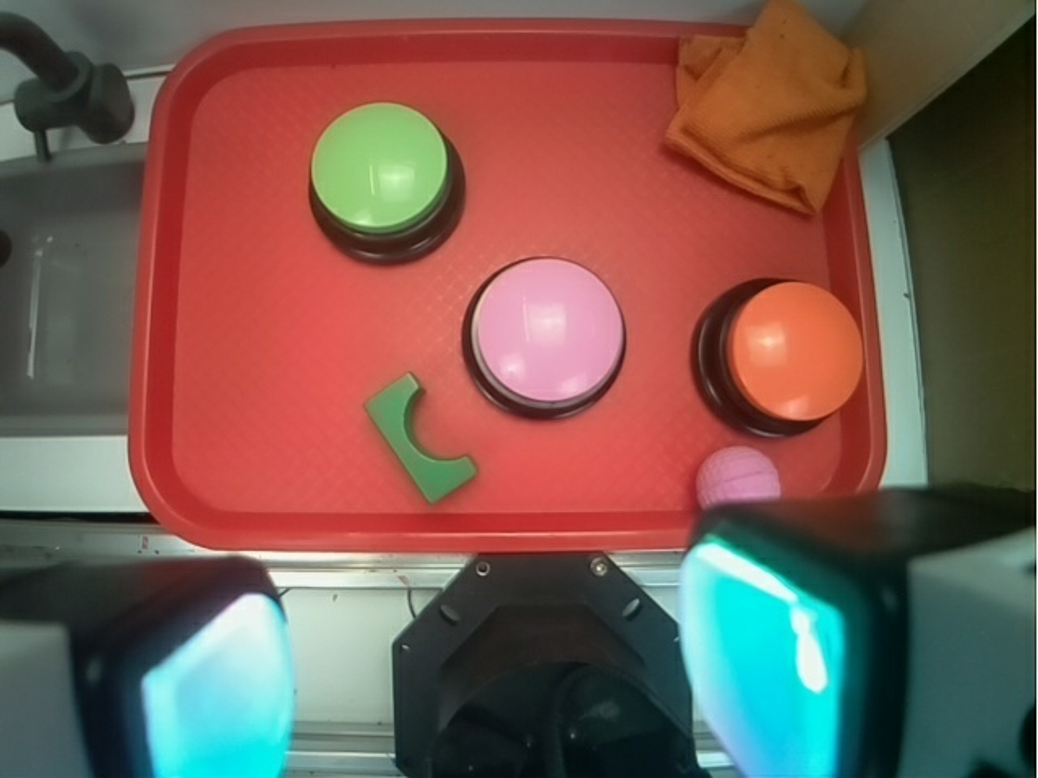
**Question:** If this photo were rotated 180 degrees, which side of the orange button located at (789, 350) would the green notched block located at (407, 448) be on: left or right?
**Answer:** Right

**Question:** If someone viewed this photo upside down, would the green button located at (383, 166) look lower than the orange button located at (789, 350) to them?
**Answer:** Yes

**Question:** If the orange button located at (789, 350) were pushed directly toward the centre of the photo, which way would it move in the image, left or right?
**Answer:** Left

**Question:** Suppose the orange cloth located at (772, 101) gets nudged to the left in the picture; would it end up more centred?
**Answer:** Yes

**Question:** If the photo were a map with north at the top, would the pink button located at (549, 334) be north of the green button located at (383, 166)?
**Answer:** No

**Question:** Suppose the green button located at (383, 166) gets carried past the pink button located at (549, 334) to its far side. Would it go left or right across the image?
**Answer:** Right

